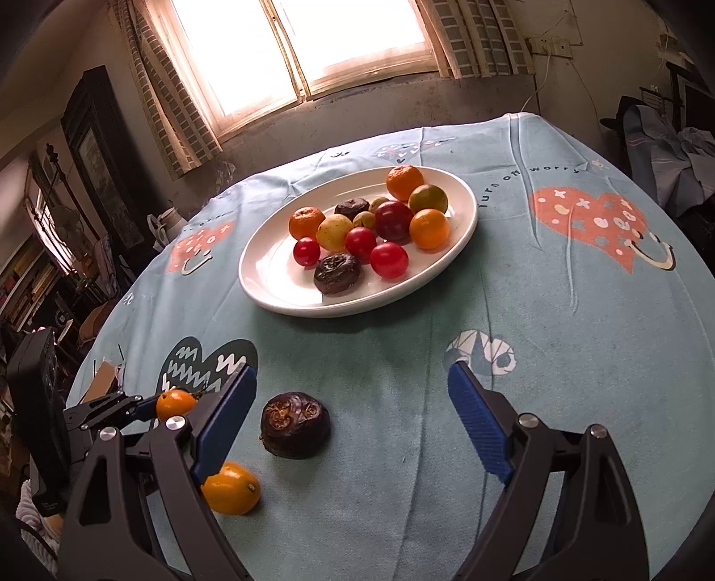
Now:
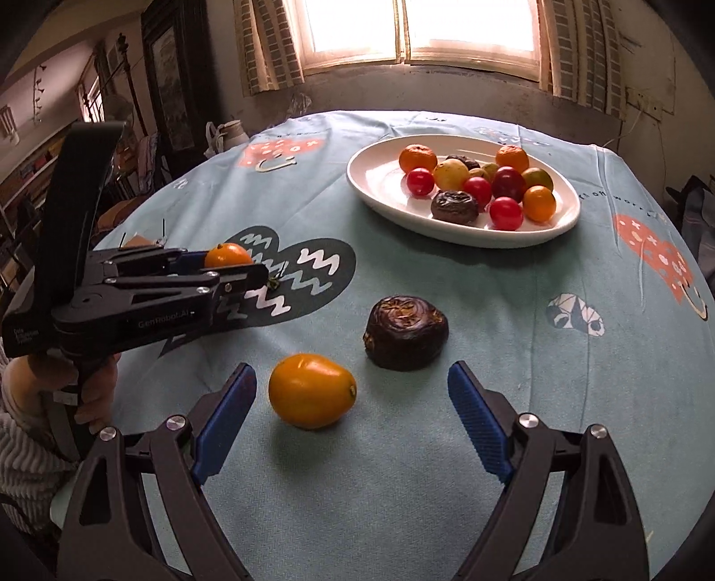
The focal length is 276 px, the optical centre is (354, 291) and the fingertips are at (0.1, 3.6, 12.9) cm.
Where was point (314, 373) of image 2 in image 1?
[219, 479]
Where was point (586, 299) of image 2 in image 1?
[491, 329]
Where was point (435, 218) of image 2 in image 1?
[319, 292]
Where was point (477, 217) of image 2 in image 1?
[358, 277]
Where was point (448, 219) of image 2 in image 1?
[328, 291]
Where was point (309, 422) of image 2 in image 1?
[232, 511]
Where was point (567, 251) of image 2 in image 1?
[469, 272]
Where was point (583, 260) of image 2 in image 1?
[488, 277]
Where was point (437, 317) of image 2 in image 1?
[311, 412]
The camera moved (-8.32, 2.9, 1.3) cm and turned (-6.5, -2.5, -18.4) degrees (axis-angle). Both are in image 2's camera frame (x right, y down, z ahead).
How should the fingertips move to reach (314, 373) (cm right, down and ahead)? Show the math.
Match in image 1: (219, 479)
Lens distortion: too large to triangulate
Depth ~ 11.8 cm
Right of the camera = (x - centre x) * depth / focal length = (314 - 354) * 11.8 / 276 = -1.7 cm
Down from the camera = (y - centre y) * depth / focal length = (373 - 291) * 11.8 / 276 = 3.5 cm
From the fingertips = (right, down, depth) - fingertips = (-1.7, 3.5, 11.8) - (0.1, 3.6, 12.9) = (-1.8, -0.1, -1.1) cm
Between the fingers? yes
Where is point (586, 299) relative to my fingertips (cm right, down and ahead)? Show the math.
Match in image 1: (491, 329)
Lens distortion: too large to triangulate
Depth ~ 14.8 cm
Right of the camera ~ 17.1 cm
Down from the camera ~ 0.5 cm
From the fingertips = (right, down, depth) - fingertips = (17.1, 0.5, 14.8) - (0.1, 3.6, 12.9) = (17.0, -3.1, 1.9) cm
Between the fingers? no
